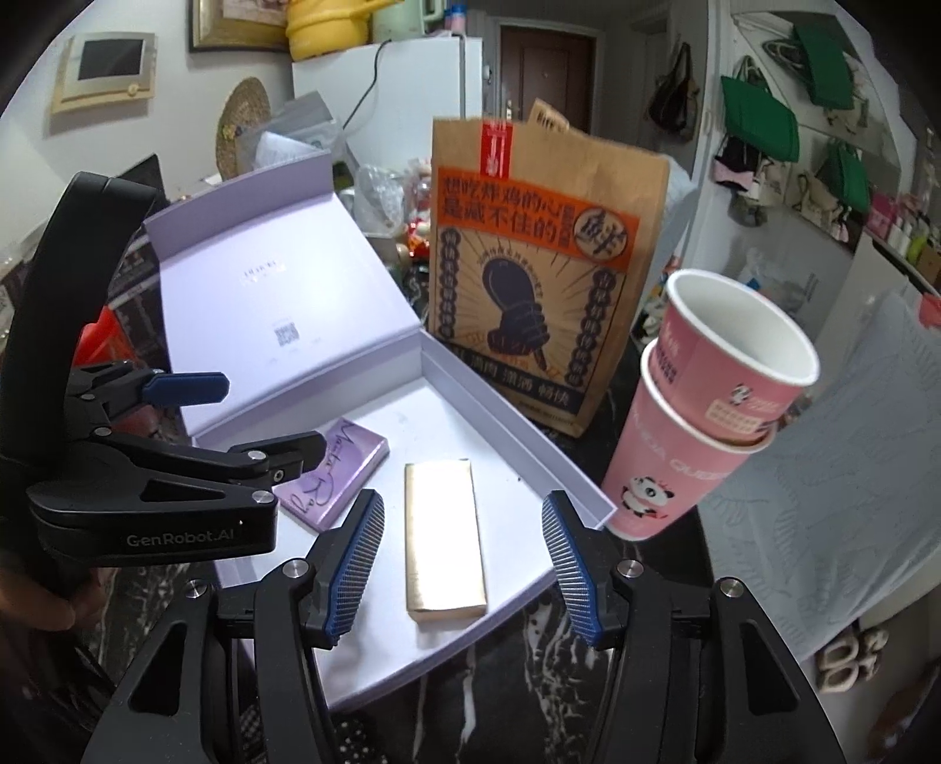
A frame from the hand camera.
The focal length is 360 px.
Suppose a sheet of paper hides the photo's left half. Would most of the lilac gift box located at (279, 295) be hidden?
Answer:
yes
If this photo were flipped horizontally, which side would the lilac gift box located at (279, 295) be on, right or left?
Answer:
right
